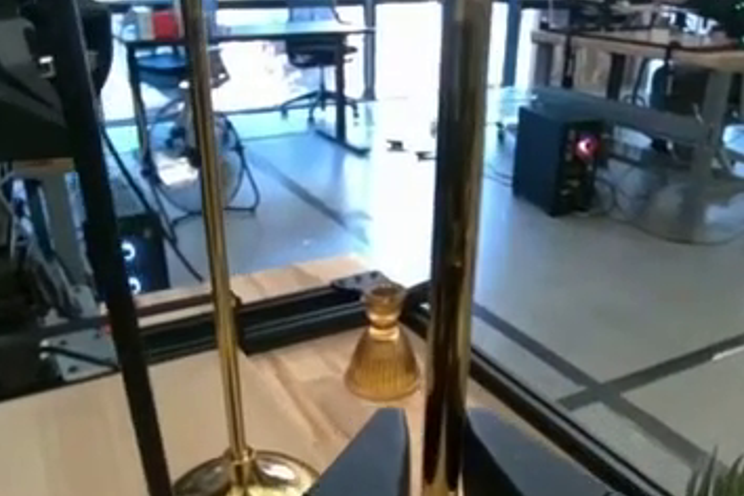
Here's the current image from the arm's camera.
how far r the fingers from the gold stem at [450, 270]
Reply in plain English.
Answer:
Measured from the fingertips, the gold stem at [450, 270] is 34 millimeters away.
